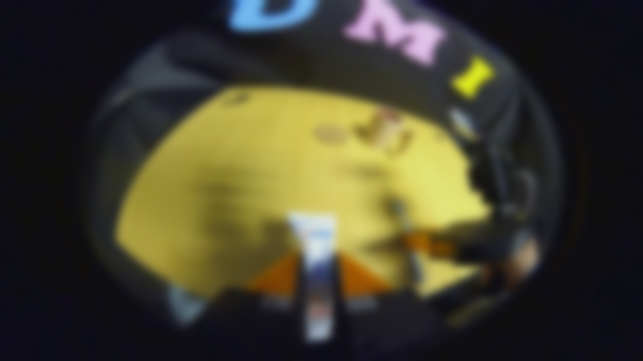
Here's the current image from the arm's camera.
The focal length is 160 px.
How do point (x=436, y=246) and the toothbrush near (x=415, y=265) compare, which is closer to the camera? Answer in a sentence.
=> The closer one is point (x=436, y=246).
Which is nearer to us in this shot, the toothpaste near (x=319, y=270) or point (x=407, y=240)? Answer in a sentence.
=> The closer one is the toothpaste near (x=319, y=270).
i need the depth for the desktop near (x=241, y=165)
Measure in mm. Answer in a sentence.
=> The depth is 263 millimetres.
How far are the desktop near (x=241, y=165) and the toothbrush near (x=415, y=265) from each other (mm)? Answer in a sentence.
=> I get 360 millimetres.
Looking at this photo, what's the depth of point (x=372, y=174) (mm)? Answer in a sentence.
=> That's 313 millimetres.
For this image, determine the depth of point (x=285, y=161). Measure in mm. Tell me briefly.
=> 289 millimetres or so.
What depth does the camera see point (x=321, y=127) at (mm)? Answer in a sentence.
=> Point (x=321, y=127) sits about 381 millimetres away.
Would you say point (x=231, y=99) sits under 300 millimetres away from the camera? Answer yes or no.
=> no
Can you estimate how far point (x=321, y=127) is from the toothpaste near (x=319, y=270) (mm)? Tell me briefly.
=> Roughly 358 millimetres.
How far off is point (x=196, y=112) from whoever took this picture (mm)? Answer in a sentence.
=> It's 350 millimetres away.
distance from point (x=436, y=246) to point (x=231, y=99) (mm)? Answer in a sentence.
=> I get 678 millimetres.
